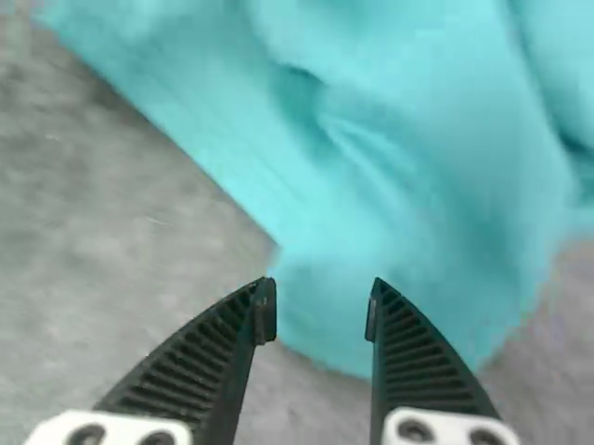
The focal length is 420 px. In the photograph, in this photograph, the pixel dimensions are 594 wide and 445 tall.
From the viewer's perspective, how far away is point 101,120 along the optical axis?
0.501ft

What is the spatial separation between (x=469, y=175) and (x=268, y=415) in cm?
11.7

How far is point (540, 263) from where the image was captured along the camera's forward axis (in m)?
0.169

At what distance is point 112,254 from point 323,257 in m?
0.077

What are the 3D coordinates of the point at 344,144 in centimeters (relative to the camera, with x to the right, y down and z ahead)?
(1.4, -2.9, 15.2)

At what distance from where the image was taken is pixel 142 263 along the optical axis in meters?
0.155

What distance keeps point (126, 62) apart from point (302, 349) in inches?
4.77

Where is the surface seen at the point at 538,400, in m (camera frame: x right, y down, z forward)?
(0.098, 0.075, 0.176)

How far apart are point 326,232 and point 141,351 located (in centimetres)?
8.1

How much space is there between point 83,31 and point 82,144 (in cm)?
3.9

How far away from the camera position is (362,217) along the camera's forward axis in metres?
0.154

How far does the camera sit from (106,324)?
0.153 metres

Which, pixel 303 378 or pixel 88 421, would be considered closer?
pixel 88 421

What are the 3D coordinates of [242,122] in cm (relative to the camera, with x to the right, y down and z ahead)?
(-2.2, -3.6, 14.9)

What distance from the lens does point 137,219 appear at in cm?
15.5

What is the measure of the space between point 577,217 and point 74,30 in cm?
20.7

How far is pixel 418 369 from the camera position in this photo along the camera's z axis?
92 mm

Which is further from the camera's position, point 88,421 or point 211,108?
point 211,108

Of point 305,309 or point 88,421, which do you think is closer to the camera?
point 88,421

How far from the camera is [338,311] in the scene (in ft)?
0.508

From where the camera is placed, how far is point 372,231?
0.154m
